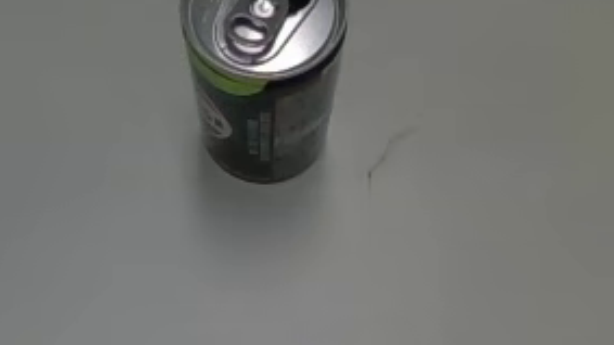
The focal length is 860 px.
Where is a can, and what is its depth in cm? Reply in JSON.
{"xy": [265, 40], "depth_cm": 25.5}
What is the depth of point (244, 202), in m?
0.338
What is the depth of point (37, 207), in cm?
32.7
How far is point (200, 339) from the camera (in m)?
0.316
